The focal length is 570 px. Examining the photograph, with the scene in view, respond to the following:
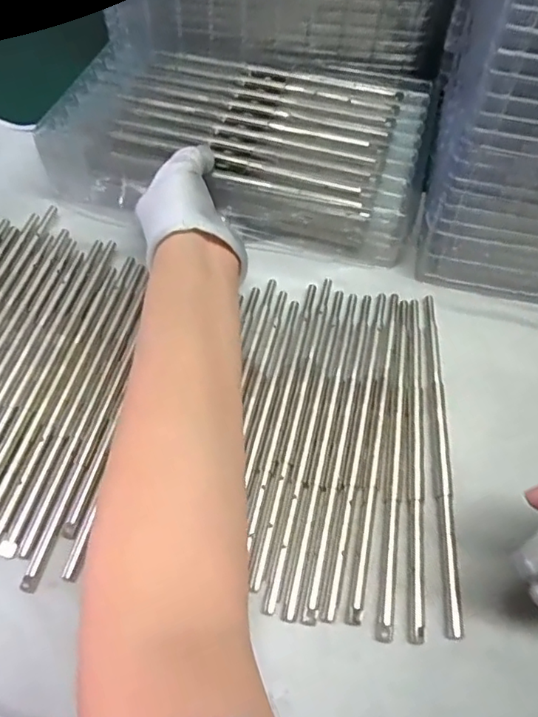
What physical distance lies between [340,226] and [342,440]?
0.15 m

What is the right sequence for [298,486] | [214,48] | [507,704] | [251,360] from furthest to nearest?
[214,48] > [251,360] > [298,486] > [507,704]

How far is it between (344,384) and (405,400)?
40 mm

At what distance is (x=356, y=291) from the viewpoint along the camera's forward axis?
0.41 m

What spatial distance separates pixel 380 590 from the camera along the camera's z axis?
303 mm

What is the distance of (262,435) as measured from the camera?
1.142 feet

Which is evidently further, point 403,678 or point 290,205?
point 290,205

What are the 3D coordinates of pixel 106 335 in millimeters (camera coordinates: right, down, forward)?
(-113, -16, 392)

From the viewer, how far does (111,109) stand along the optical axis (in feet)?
1.44

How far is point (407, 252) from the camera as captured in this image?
0.42m

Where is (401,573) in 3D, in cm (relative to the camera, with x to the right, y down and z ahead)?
(7.2, 11.6, 30.7)

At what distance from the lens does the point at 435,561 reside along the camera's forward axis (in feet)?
1.01

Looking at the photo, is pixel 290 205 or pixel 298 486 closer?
pixel 298 486

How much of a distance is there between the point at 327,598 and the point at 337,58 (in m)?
0.42

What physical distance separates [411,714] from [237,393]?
17.9 cm

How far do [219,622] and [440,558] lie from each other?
135 millimetres

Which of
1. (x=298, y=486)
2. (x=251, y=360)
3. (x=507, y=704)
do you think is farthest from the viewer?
(x=251, y=360)

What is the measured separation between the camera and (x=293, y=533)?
318 mm

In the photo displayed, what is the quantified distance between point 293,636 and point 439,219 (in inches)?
10.22

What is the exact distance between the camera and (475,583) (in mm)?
300

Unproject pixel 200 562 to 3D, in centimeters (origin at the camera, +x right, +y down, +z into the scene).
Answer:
(-3.0, 8.8, 24.6)

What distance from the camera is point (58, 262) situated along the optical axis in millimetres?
417
